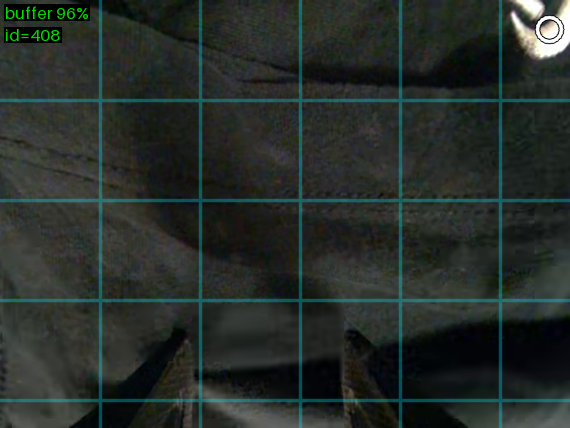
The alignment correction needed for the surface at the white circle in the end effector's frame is two inches to the right and three inches up.
